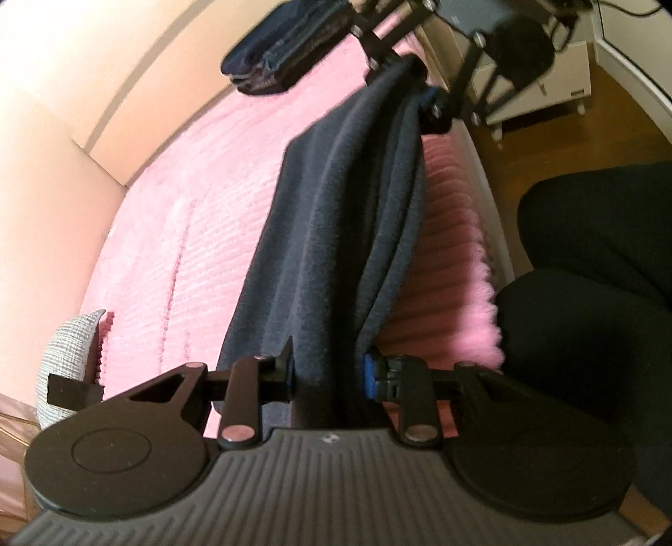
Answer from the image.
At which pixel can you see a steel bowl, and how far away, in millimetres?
Steel bowl not found.
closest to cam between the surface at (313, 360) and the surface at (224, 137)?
The surface at (313, 360).
